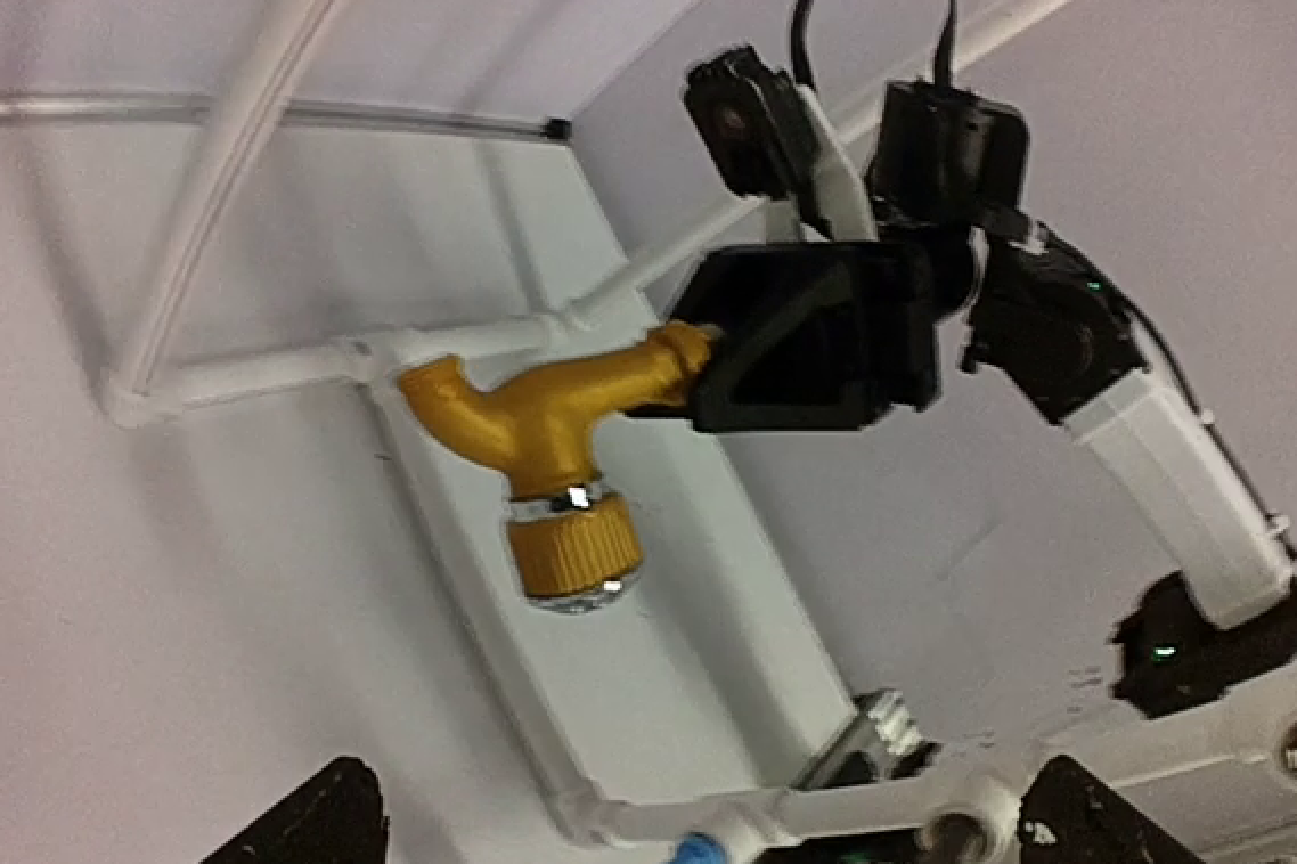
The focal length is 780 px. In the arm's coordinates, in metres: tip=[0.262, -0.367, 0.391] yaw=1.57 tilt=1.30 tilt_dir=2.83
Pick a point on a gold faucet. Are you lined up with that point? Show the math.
Gold faucet: at (525, 429)
Where the gripper would land if lowered vertically: (168, 841)
Gap right in the image: about 0.008 m
Gap up in the image: about 0.113 m
Image right, in the arm's axes = (cos(yaw), sin(yaw)) = (cos(1.57), sin(1.57)) = (0.001, 1.000)
Image up, in the arm's axes = (-sin(yaw), cos(yaw)) = (-1.000, 0.001)
Move = gap right * image right + gap up * image up = 0.008 * (0.001, 1.000) + 0.113 * (-1.000, 0.001) = (-0.113, 0.008) m
New position = tip + move = (0.262, -0.367) + (-0.113, 0.008) = (0.149, -0.359) m
Length of the move = sqrt((-0.113)^2 + 0.008^2) = 0.113 m
Lined up (within 0.02 m)? 0.113 >= 0.02, so no
